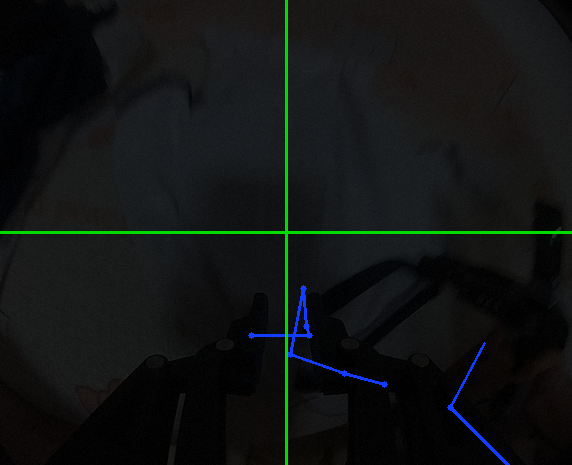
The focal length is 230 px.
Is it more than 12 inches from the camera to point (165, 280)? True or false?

False.

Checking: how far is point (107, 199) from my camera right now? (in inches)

6.4

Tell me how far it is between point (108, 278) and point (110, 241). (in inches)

1.2

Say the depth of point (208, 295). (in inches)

6.5

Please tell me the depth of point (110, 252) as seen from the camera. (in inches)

5.9

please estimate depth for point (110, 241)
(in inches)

6.0

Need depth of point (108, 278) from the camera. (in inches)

5.6

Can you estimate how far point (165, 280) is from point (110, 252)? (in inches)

2.2

